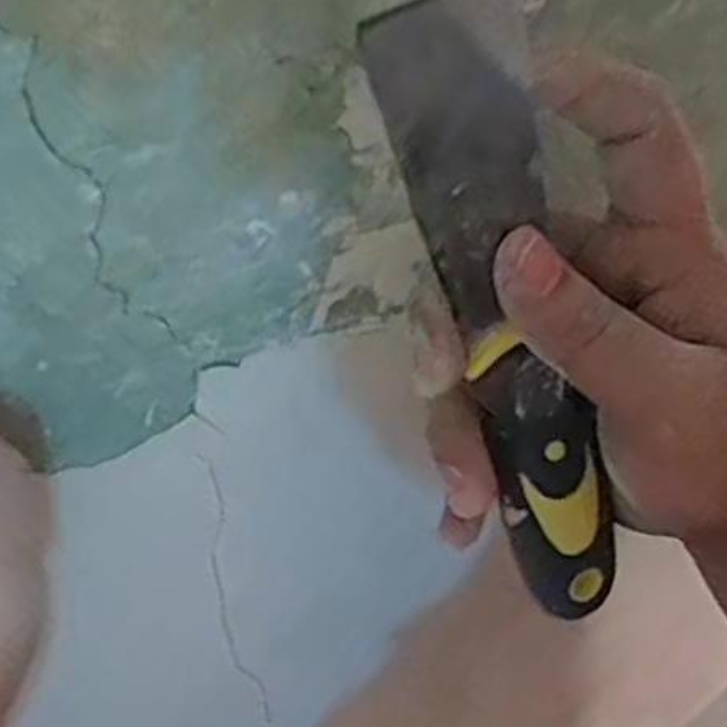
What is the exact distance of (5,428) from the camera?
0.798 ft

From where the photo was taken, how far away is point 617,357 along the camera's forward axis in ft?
0.78

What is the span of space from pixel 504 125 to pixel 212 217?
72 millimetres

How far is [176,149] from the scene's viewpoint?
0.23m

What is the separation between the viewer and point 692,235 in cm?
24.2

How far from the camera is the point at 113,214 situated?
225mm

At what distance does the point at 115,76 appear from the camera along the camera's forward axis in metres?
0.21

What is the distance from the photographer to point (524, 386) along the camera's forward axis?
0.26m

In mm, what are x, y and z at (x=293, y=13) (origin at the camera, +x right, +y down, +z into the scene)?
(-15, -76, 220)

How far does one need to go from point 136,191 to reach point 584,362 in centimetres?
11.1

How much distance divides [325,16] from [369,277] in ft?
0.27

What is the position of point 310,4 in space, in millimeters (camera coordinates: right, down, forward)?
(-11, -79, 221)

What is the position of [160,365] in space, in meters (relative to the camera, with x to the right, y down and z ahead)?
(-0.051, 0.000, 0.261)

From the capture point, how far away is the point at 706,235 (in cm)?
24.3

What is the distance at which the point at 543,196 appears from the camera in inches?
9.45

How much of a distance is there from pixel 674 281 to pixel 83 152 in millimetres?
142
